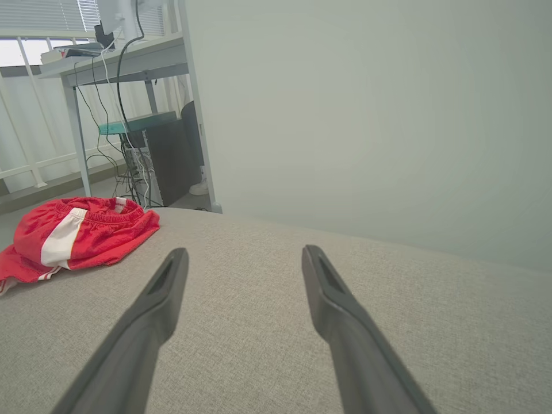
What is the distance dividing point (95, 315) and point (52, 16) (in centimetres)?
298.9

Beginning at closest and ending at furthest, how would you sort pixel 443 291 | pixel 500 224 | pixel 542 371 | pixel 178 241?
pixel 542 371
pixel 443 291
pixel 178 241
pixel 500 224

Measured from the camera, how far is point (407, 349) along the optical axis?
0.249m

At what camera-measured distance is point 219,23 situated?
764 millimetres

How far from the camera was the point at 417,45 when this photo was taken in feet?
1.945

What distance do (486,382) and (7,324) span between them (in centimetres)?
50.2

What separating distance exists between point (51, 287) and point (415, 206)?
731 millimetres

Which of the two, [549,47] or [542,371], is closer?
[542,371]

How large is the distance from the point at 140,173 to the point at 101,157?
1.333 metres

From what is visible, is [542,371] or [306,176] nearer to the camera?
[542,371]

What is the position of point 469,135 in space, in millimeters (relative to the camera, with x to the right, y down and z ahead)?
(373, -138, 604)

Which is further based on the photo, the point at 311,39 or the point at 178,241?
the point at 311,39

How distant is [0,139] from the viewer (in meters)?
1.881

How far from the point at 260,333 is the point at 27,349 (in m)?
0.258

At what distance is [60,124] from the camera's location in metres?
2.263

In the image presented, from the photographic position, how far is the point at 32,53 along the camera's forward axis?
2.004 metres

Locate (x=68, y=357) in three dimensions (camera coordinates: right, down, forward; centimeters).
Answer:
(-21.0, 15.3, 25.1)

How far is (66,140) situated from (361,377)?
2.975m

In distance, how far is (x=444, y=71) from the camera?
1.926 feet

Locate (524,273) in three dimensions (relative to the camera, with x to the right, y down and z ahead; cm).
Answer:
(29.7, 8.1, 36.2)

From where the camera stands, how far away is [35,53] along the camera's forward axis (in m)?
2.000

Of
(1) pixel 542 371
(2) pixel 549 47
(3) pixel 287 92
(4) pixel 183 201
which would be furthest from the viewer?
(4) pixel 183 201

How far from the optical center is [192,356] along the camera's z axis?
0.810 ft
